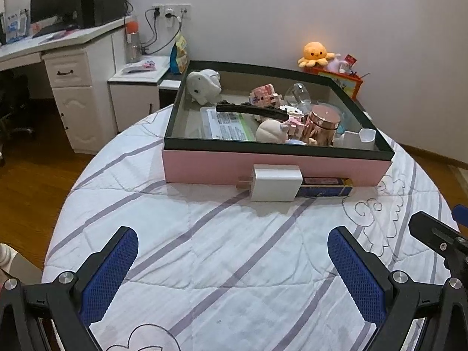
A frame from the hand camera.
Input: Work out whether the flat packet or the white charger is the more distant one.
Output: The flat packet
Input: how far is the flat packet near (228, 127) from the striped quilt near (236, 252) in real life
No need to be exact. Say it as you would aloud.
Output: Fourteen centimetres
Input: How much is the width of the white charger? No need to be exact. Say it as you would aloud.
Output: Five centimetres
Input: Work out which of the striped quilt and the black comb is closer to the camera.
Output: The striped quilt
